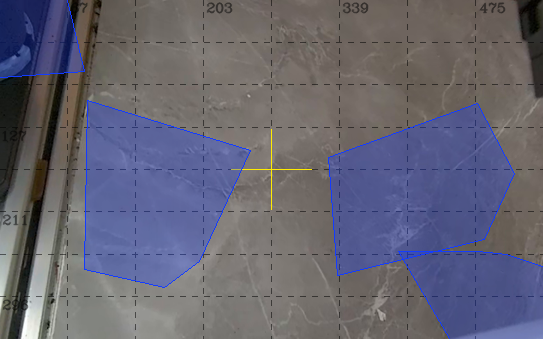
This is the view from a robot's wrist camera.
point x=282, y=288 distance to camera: 28.9 cm
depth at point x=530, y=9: 11.5 cm
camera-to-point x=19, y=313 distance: 24.2 cm
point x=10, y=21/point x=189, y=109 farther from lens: point x=189, y=109
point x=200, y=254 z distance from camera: 28.5 cm
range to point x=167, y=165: 31.3 cm
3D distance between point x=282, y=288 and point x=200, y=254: 5.5 cm
